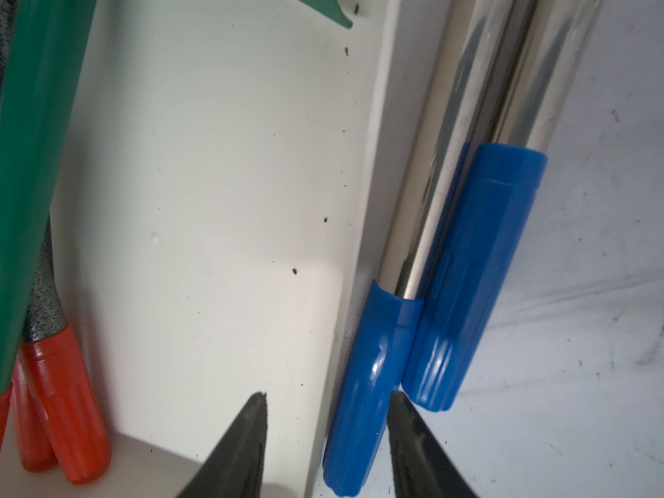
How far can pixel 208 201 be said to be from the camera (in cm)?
14.8

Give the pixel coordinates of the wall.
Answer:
(367, 194)

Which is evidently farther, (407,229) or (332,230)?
(332,230)

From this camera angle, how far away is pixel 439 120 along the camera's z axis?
0.357 feet

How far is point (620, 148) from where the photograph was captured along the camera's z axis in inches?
4.63

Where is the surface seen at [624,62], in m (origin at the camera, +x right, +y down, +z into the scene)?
(0.116, -0.069, 0.112)

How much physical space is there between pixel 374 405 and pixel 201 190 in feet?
0.440

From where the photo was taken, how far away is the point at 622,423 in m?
0.137

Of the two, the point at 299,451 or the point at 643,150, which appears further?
the point at 299,451

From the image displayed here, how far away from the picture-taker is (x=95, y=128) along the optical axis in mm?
151

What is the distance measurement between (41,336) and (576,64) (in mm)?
282

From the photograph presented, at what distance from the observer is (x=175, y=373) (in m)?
0.174

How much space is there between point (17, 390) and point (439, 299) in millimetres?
255

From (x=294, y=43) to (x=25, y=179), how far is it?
13.3 centimetres

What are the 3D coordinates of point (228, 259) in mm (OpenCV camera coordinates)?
(-57, 5, 152)

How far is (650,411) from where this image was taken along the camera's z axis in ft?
0.438

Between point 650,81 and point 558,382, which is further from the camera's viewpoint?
point 558,382

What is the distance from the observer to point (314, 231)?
14.2 cm
